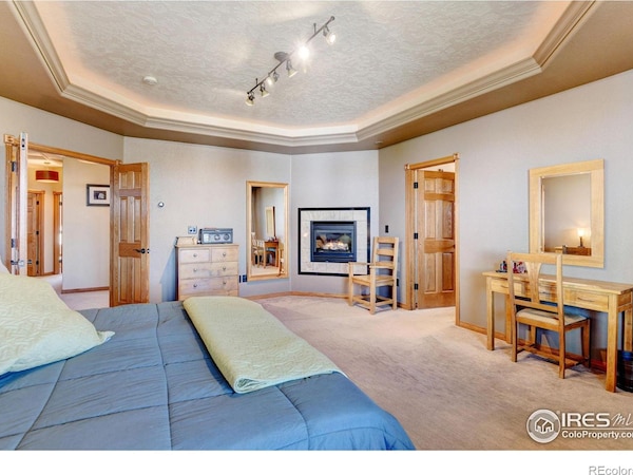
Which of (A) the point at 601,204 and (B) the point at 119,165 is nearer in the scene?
(A) the point at 601,204

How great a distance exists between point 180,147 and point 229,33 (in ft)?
8.96

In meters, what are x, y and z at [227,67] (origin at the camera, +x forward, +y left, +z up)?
(3.16, 0.84, 1.62)

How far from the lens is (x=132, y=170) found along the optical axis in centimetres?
443

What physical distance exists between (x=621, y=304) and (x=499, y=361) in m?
1.01

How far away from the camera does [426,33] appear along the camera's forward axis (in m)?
2.60

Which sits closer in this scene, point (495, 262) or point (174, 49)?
point (174, 49)

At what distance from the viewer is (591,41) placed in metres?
2.26

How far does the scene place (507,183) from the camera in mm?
3530

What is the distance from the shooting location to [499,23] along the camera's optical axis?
2.47 m

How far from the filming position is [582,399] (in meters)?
2.28

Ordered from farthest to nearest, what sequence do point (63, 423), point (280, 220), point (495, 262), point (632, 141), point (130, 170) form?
point (280, 220) → point (130, 170) → point (495, 262) → point (632, 141) → point (63, 423)

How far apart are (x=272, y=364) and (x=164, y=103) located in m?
3.91

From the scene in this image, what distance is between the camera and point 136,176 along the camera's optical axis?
4410 millimetres

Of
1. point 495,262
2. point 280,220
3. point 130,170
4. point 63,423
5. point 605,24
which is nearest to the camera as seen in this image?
point 63,423

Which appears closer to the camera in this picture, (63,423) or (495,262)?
(63,423)

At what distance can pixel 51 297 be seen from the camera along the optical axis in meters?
1.58

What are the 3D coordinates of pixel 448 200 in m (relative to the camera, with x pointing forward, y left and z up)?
(5.03, -2.01, 0.57)

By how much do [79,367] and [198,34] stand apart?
97.6 inches

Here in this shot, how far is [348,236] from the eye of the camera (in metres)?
5.54

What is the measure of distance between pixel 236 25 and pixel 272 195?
586cm

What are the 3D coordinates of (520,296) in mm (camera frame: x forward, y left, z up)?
(3124, -1927, -553)

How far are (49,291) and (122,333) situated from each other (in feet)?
1.27
